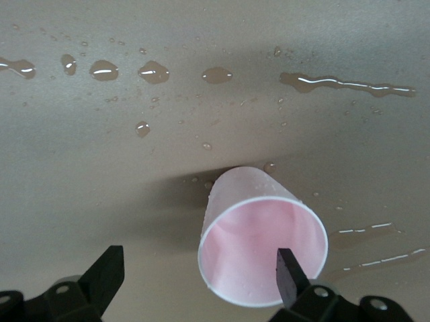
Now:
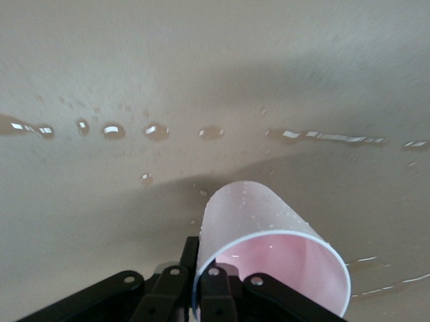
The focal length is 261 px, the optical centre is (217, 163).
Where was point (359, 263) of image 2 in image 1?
[373, 230]
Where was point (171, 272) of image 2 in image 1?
on the gripper
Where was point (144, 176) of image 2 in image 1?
[141, 127]
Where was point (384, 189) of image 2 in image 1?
[408, 147]
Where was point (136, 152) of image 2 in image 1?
[131, 97]
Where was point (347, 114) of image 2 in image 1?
[373, 56]
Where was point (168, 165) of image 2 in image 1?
[168, 113]
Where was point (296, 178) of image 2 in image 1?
[311, 131]
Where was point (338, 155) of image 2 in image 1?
[360, 106]
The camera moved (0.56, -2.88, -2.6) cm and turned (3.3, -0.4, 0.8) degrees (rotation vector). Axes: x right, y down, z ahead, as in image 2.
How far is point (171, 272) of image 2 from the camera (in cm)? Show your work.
In image 1: it moves with the camera, so can't triangulate
Depth ≈ 11.7 cm
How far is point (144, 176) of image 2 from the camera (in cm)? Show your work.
In image 1: (141, 127)
Lens distortion: small
Corrected for the turn = (141, 127) rotated by (-3.3, 0.4, -0.8) degrees = (143, 143)
Parallax in y = 143 - 176 = -33 px
Pixels from centre = 143 - 163 = -20 px
Depth = (focal length * move down - pixels from centre * move ahead) / parallax = (261 * (-2.88) - (-20) * (-2.6)) / (-33) = (-751.68 - 52) / (-33) = -803.68 / (-33) = 24.4 cm
